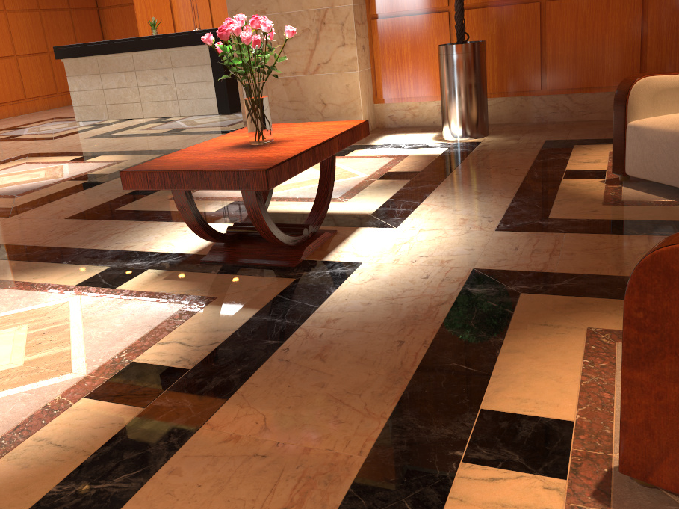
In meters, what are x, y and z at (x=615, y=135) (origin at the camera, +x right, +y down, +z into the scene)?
(1.58, -0.68, 3.78)

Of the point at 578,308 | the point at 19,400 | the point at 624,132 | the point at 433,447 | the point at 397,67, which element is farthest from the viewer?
the point at 397,67

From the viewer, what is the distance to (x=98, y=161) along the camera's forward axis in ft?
20.9

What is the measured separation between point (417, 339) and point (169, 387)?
826 millimetres

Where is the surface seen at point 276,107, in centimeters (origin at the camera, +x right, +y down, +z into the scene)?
(-64, -148, 659)

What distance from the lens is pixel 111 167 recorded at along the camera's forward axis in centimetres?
602

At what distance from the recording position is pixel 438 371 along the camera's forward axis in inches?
80.7

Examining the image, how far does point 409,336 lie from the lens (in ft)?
7.48

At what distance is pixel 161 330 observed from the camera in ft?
8.28

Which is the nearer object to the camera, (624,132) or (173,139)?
(624,132)

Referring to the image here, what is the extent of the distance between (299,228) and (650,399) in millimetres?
2066

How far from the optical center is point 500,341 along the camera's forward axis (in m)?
2.19

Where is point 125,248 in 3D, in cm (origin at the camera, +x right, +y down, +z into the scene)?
(-116, -3, 358)

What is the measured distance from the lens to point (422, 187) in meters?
4.18

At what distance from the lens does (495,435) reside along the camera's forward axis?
1.72m

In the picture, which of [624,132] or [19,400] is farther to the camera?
[624,132]

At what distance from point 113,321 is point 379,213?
1.64m

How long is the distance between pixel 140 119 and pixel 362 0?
4.59 m

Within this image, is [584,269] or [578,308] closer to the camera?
[578,308]

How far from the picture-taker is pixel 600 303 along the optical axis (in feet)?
7.80

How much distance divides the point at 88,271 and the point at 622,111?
9.81ft

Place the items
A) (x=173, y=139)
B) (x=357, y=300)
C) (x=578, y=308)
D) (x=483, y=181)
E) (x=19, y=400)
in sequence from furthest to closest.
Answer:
(x=173, y=139) → (x=483, y=181) → (x=357, y=300) → (x=578, y=308) → (x=19, y=400)

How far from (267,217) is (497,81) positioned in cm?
386
